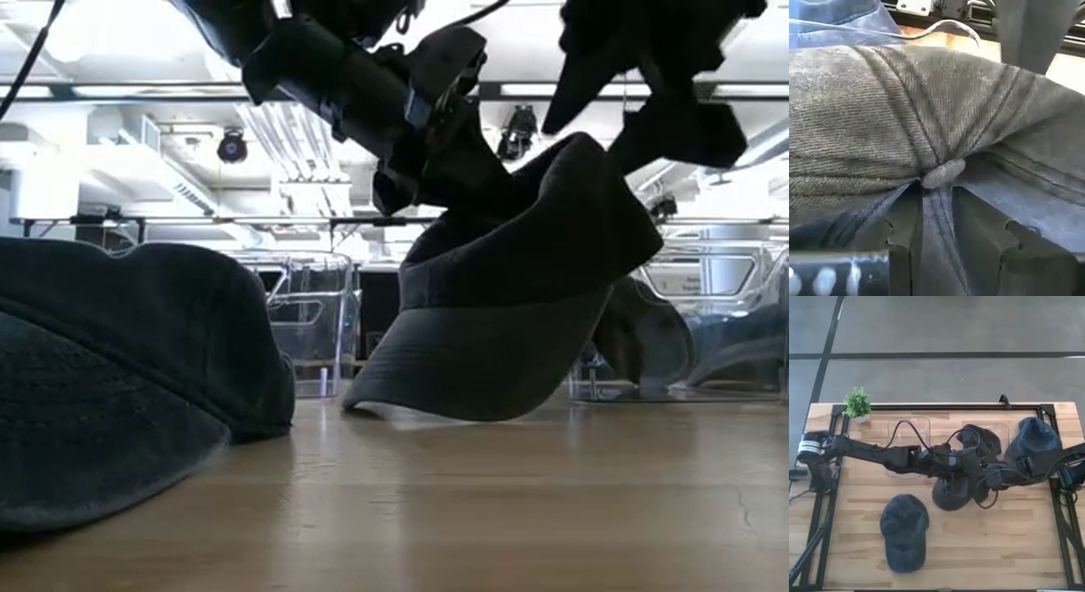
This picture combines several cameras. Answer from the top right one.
### Would you say the hat seen at 897,131 is less than 2cm from the gripper's fingertips? Reply YES or NO.
NO

